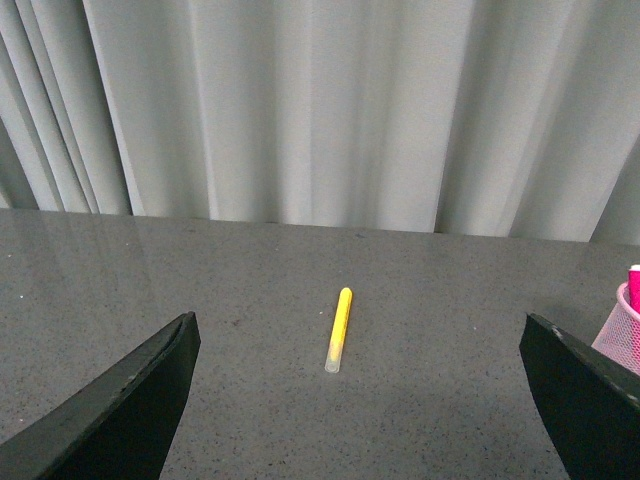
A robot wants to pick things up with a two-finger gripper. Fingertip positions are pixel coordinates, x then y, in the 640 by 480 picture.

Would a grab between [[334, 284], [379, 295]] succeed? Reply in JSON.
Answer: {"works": false, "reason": "misses"}

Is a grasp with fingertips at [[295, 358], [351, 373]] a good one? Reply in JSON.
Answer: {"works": false, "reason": "slips"}

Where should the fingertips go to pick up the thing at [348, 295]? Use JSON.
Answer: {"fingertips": [[326, 324], [355, 328]]}

